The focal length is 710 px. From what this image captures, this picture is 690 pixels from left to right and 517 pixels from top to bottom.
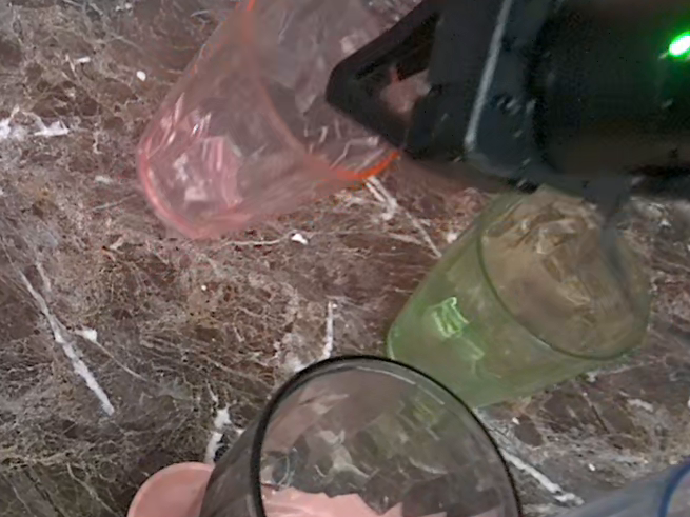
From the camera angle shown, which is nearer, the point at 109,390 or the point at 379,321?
the point at 109,390

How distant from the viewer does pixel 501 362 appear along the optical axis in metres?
0.372

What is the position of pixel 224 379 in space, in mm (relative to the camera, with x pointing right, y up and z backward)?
(-60, -57, -372)

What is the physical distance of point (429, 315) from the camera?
391mm

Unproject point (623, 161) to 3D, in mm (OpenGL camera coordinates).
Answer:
(74, 24, -260)

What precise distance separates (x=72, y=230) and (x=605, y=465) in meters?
0.318

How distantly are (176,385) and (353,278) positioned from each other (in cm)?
13.1

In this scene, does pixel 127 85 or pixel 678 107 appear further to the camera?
pixel 127 85

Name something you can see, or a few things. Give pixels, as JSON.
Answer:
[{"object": "short green glass", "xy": [515, 310]}]

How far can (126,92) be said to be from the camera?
0.438 metres

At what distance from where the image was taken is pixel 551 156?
27.2 cm

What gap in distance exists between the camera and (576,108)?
25.7 centimetres

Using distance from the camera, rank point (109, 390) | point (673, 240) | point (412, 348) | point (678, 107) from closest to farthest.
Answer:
1. point (678, 107)
2. point (109, 390)
3. point (412, 348)
4. point (673, 240)

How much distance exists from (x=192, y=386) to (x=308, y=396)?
15.1 cm

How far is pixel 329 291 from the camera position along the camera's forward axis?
43.3 centimetres

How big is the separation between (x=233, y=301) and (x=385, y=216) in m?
0.121

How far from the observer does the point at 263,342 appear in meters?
0.395

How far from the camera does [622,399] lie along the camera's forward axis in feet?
1.609
